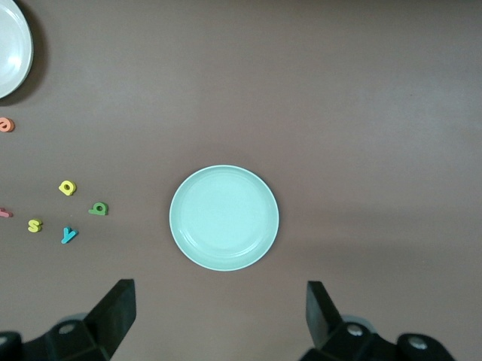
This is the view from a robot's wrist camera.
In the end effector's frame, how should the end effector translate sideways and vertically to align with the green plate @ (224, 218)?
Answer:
left: 0.021 m / down: 0.054 m
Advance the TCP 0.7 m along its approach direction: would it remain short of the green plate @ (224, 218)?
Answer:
no
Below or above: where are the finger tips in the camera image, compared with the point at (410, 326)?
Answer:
above
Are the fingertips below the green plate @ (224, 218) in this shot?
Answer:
yes
